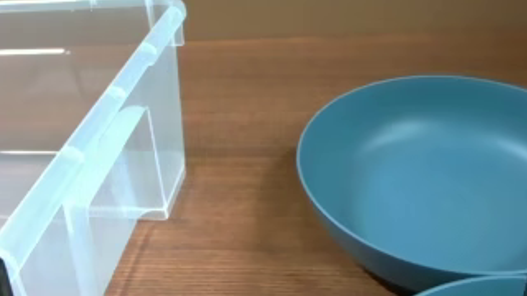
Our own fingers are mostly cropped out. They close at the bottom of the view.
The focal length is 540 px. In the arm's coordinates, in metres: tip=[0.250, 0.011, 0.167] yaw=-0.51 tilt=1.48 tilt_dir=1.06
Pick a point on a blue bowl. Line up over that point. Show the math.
Blue bowl: pixel (468, 181)
Going straight down, the gripper lands: below the image
Error right in the image ≈ 0.122 m
Error up in the image ≈ 0.234 m
Image right, in the arm's axes = (cos(yaw), sin(yaw)) = (cos(-0.51), sin(-0.51)) = (0.873, -0.488)
Image up, in the arm's axes = (-sin(yaw), cos(yaw)) = (0.488, 0.873)
Move = error right · image right + error up · image up = 0.122 · (0.873, -0.488) + 0.234 · (0.488, 0.873) = (0.221, 0.145) m
Goal = tip + move = (0.250, 0.011) + (0.221, 0.145) = (0.471, 0.156) m
Distance to move = √(0.221² + 0.145²) = 0.264 m
Lined up before moving (within 0.02 m)? 0.264 ≥ 0.02, so no
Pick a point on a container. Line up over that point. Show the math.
Container: pixel (25, 89)
Going straight down, the gripper lands: below the image
Error right in the image ≈ -0.210 m
Error up in the image ≈ 0.295 m
Image right, in the arm's axes = (cos(yaw), sin(yaw)) = (cos(-0.51), sin(-0.51)) = (0.873, -0.488)
Image up, in the arm's axes = (-sin(yaw), cos(yaw)) = (0.488, 0.873)
Move = error right · image right + error up · image up = -0.210 · (0.873, -0.488) + 0.295 · (0.488, 0.873) = (-0.039, 0.360) m
Goal = tip + move = (0.250, 0.011) + (-0.039, 0.360) = (0.211, 0.371) m
Distance to move = √((-0.039)² + 0.360²) = 0.362 m
Lined up before moving (within 0.02 m)? 0.362 ≥ 0.02, so no
